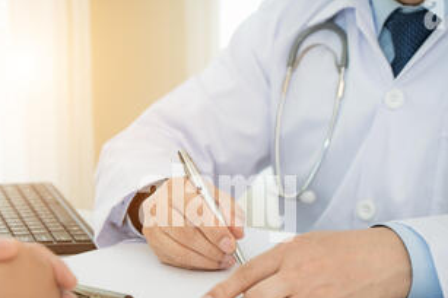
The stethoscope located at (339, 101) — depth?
126.6 centimetres
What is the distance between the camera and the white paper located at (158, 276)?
94.1 centimetres
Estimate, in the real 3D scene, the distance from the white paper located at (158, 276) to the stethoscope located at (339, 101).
43.0 centimetres
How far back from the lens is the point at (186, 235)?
97.7 centimetres
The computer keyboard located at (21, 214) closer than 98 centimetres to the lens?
no
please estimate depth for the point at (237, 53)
143.0 centimetres
